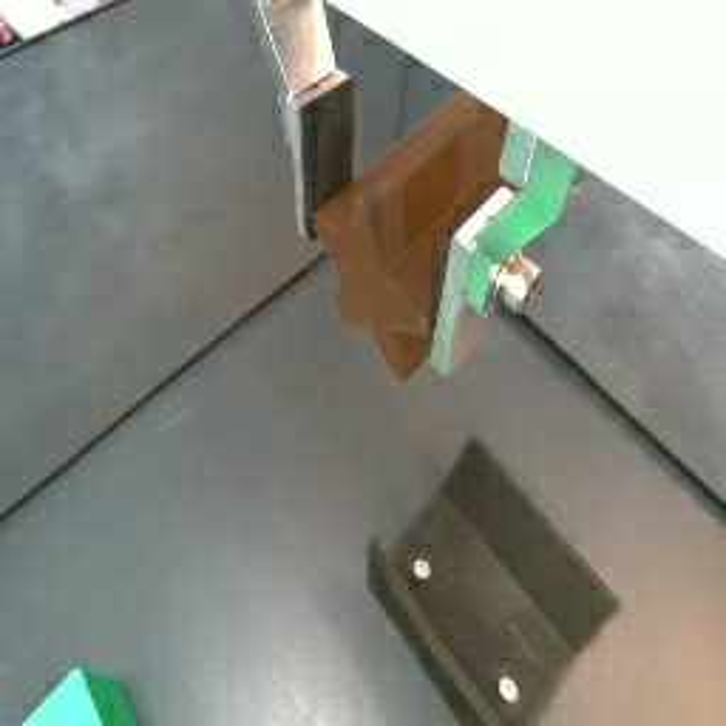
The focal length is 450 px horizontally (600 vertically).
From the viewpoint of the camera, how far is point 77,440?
1.162ft

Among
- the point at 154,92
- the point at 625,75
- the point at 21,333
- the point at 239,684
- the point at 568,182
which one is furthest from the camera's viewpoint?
the point at 154,92

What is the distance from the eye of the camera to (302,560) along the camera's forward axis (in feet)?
1.060

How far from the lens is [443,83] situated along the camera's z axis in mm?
440

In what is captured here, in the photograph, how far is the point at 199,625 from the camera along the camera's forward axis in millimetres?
306

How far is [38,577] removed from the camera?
321mm

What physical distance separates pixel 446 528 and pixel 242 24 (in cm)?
35.8

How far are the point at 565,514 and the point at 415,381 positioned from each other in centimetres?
14.0

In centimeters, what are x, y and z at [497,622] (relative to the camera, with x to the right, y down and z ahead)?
(9.6, 12.9, 29.7)

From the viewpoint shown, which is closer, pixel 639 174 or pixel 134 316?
pixel 639 174

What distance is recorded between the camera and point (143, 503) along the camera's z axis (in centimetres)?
34.3

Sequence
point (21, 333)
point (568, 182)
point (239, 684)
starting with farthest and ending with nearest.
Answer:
point (21, 333) → point (239, 684) → point (568, 182)

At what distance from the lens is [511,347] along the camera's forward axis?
0.398m

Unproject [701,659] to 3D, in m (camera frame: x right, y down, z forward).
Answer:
(0.229, 0.145, 0.291)

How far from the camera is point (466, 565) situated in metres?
0.312

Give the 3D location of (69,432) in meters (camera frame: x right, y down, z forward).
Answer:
(-0.227, 0.039, 0.351)

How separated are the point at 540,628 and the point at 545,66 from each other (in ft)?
0.969

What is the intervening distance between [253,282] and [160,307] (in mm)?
83

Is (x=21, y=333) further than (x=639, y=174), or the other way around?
(x=21, y=333)

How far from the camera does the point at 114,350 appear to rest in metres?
0.361

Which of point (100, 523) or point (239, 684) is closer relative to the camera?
point (239, 684)

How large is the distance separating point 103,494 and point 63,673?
9.4cm

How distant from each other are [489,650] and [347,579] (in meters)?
0.101
